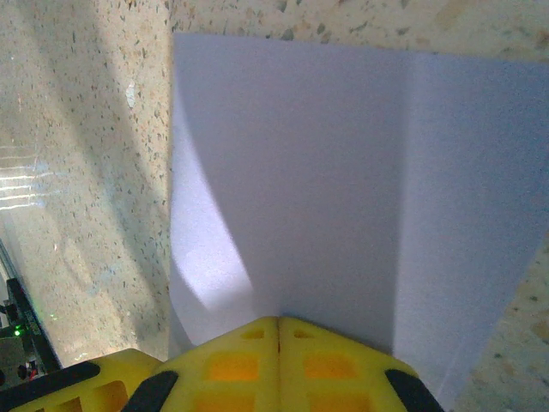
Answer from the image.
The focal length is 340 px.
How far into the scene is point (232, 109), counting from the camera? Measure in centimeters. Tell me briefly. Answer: The camera is separated from point (232, 109) by 9.3 cm.
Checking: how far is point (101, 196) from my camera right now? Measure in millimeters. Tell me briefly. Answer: The estimated depth of point (101, 196) from the camera is 174 mm.
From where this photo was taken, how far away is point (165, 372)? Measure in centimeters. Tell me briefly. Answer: Looking through the camera, point (165, 372) is about 6.4 cm away.
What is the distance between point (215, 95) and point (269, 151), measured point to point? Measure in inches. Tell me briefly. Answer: The 3D distance between point (215, 95) and point (269, 151) comes to 1.0 in.
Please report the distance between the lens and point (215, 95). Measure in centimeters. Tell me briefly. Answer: Point (215, 95) appears at a camera distance of 9.7 cm.
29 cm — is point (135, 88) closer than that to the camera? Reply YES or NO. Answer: YES
